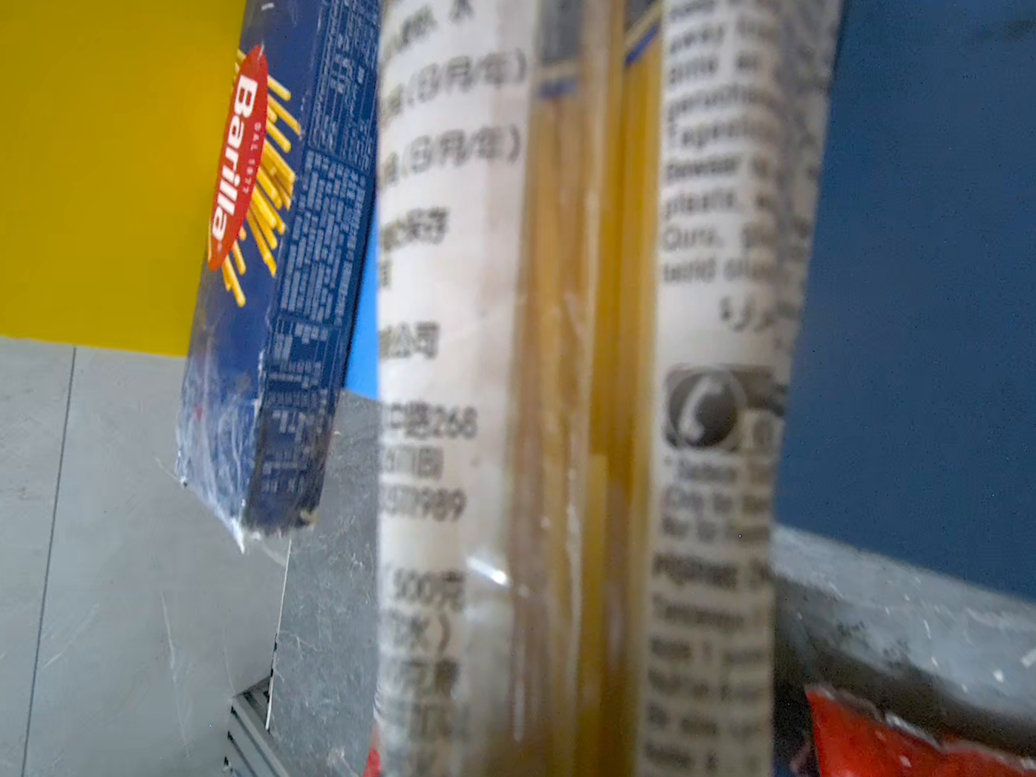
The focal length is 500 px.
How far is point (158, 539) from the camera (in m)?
0.522
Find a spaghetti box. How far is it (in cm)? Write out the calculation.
Pixel: (290, 204)
Edges: (208, 233), (363, 254)
Apparent size = √((363 - 208)² + (254 - 233)²) = 156 px
Physical size ≈ 5.9 cm
Distance from the camera = focal length × physical size / apparent size = 500 × 5.9 / 156 = 18.9 cm
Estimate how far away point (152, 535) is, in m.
0.517
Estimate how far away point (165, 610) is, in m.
0.537
